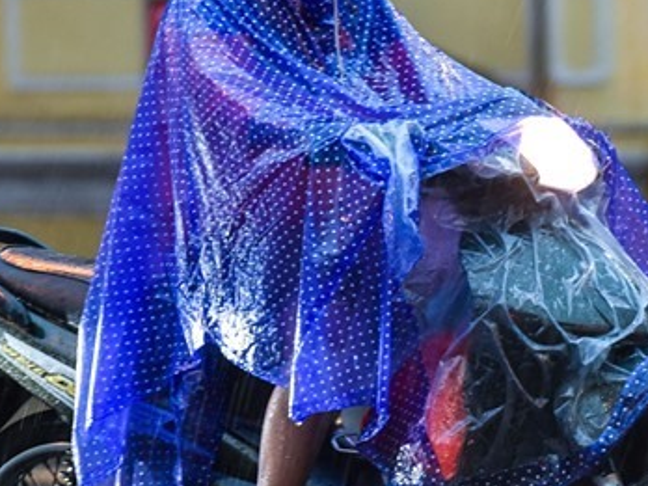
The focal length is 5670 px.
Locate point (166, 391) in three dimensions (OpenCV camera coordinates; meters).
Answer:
(-0.29, 0.28, 10.63)

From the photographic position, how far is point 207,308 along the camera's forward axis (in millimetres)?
10425

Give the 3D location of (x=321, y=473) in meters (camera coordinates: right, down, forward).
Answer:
(-0.01, 0.43, 10.45)

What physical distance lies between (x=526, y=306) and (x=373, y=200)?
13.1 inches

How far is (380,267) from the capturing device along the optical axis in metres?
9.96

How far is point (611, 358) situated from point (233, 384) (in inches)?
37.1

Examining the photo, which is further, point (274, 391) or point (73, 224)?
point (73, 224)

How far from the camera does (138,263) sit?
35.0ft

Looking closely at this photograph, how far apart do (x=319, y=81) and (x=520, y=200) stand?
0.45 m

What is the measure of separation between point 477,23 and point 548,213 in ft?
54.6

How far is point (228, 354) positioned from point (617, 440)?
0.81 m

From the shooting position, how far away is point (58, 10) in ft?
90.5

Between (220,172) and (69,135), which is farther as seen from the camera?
(69,135)

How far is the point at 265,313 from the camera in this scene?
1021 cm

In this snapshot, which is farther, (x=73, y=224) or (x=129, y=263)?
(x=73, y=224)

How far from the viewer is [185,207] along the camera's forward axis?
34.6ft

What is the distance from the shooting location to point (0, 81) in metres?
27.7

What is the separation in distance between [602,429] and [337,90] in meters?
0.85

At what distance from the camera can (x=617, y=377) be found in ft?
32.8

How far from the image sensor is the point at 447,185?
1006cm

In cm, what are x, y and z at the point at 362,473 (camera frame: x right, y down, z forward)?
(7, 42, 1041)
